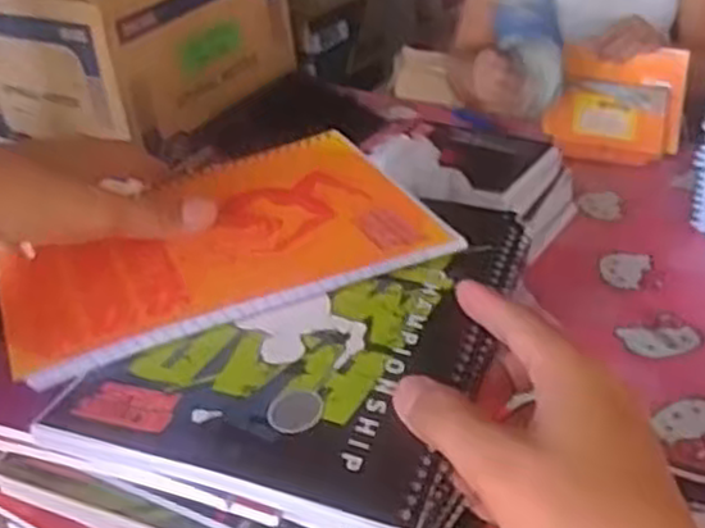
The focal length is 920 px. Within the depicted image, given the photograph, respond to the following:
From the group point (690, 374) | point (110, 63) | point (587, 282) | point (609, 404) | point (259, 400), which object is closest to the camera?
point (609, 404)

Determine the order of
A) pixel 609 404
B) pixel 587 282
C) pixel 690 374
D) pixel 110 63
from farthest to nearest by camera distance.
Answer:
pixel 110 63 > pixel 587 282 > pixel 690 374 > pixel 609 404

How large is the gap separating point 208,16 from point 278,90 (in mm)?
202

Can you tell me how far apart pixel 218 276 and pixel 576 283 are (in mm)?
766

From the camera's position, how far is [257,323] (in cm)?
38.4

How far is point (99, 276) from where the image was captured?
427 millimetres

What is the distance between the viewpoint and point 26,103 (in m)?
1.453

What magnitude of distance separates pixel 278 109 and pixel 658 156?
2.027 feet

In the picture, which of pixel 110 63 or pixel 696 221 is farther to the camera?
pixel 110 63

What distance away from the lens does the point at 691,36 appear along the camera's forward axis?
61.57 inches

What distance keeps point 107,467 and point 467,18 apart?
1.343 metres

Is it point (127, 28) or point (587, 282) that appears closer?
point (587, 282)

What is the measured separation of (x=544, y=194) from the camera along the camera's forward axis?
46.07 inches

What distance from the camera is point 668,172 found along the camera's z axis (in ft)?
4.352

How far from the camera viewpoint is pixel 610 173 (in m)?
1.358

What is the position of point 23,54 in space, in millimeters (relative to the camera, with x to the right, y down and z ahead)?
(-498, -317, 1397)

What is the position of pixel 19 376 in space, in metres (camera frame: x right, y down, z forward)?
(-0.132, 0.044, 0.364)

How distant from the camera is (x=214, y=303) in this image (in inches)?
15.45

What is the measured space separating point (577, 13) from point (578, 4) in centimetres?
1.4

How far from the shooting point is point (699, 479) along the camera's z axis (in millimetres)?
792

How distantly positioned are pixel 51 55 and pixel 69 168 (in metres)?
1.016

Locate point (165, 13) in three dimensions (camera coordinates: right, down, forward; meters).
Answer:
(-0.276, -0.370, 1.365)

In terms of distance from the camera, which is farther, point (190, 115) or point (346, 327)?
point (190, 115)
